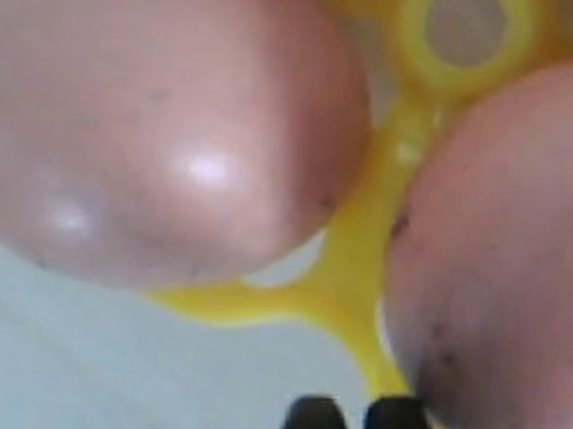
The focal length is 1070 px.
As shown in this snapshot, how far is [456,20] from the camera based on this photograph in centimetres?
13.6

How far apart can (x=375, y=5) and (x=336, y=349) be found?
0.07 meters

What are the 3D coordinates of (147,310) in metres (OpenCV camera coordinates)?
(-0.024, 0.017, 0.191)

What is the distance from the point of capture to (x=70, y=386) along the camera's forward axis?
0.20m

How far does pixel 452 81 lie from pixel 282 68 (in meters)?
0.02

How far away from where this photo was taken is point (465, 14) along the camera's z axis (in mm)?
135

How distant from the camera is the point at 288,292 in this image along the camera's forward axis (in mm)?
155

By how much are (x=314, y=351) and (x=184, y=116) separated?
0.237 ft

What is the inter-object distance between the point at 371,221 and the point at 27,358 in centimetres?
7.9

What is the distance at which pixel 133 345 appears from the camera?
19.2 cm

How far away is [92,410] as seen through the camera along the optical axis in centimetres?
19.4

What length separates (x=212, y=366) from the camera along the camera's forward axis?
0.613ft

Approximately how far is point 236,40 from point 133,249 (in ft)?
0.09

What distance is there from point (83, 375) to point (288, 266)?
0.06 meters

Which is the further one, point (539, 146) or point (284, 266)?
point (284, 266)

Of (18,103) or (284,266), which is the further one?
(284,266)

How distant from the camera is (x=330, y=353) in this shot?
0.597ft

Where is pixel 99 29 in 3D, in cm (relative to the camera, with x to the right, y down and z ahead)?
(-2.1, -2.1, 12.1)

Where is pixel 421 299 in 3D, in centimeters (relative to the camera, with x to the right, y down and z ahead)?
(1.5, 0.9, 11.9)

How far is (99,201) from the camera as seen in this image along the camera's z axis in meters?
0.12

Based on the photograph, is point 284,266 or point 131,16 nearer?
point 131,16
